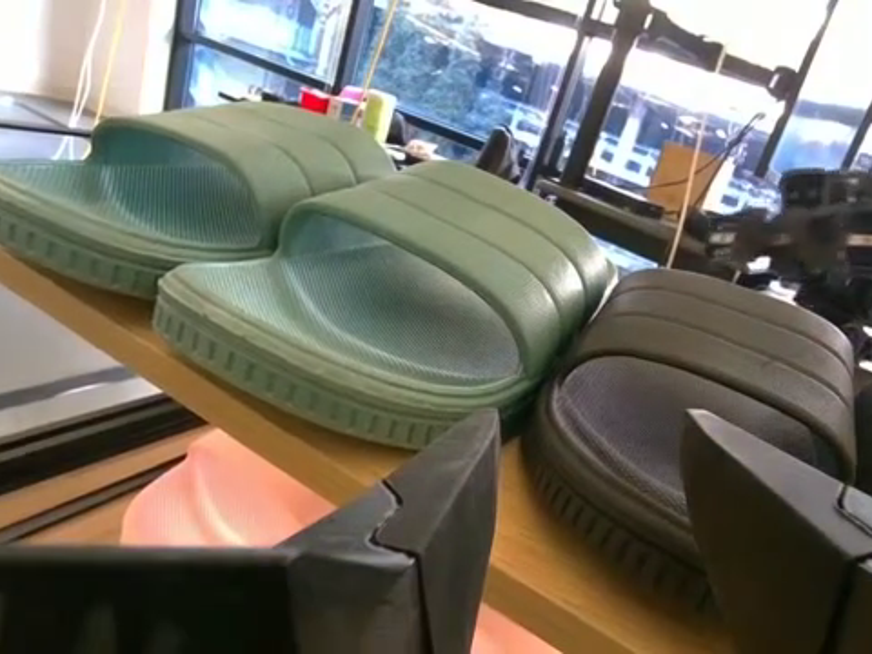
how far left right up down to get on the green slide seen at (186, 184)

Left 5.4 inches, then up 1.3 inches

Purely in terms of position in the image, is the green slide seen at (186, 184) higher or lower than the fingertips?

Higher

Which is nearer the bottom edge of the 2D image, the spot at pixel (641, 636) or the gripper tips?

The spot at pixel (641, 636)

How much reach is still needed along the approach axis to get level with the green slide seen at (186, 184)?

5.0 inches

